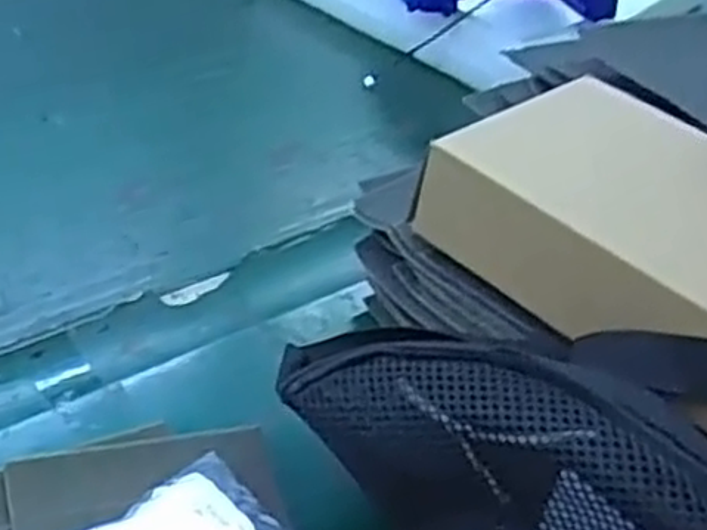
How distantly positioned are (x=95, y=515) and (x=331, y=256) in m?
0.23

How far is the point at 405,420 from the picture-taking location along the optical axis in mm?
409

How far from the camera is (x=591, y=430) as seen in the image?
373 mm

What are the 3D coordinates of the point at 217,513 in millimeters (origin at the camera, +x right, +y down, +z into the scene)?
(-53, 97, 381)

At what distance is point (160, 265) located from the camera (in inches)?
23.28

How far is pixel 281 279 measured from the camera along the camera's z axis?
1.916ft

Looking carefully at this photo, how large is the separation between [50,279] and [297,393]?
21.8cm

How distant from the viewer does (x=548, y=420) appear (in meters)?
0.38

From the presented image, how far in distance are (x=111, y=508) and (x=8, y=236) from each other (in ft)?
0.80

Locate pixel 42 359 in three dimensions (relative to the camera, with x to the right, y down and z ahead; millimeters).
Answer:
(-162, 49, 505)

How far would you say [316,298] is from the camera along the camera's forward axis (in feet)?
1.89

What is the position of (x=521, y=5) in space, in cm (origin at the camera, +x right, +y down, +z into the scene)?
(14.1, -22.0, 91.1)

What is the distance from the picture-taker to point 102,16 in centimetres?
87.5

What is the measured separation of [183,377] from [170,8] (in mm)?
469

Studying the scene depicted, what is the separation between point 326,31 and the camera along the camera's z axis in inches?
34.02

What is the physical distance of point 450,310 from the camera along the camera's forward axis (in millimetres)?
540

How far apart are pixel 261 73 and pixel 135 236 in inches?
10.92

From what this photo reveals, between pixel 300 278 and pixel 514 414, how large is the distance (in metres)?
0.22
